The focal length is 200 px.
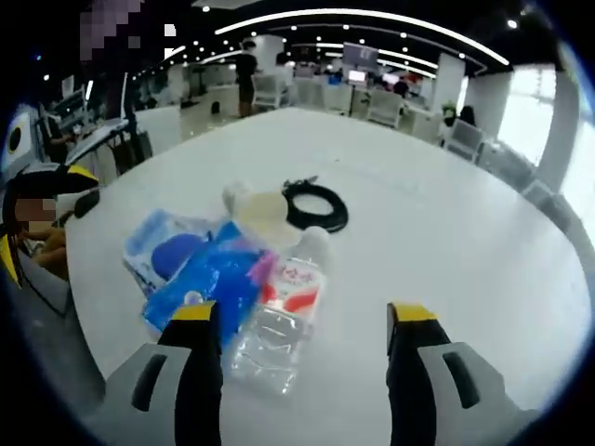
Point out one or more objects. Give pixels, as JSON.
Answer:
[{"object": "clear water bottle", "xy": [283, 310]}]

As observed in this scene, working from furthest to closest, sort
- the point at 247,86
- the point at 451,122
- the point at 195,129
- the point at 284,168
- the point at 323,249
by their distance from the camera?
1. the point at 195,129
2. the point at 247,86
3. the point at 451,122
4. the point at 284,168
5. the point at 323,249

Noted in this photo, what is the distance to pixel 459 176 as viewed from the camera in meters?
0.511

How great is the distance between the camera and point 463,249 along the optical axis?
0.258 m

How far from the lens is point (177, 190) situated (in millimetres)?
340

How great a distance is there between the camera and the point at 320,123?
0.755 metres

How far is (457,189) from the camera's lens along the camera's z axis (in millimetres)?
430

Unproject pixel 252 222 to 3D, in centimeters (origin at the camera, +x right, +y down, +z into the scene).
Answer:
(-6.0, 0.4, 23.5)

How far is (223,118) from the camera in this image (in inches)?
146.10

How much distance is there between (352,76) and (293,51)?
1132 millimetres

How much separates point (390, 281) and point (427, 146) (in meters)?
0.785

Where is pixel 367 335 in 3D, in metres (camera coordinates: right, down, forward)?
(0.067, 0.119, 0.167)

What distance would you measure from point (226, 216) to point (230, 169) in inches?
6.31

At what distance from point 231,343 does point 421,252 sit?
0.276m

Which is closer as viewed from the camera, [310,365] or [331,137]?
[310,365]

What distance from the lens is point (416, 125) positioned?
7.517 ft

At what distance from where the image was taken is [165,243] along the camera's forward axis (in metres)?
0.224

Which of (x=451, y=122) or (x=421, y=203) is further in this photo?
(x=451, y=122)
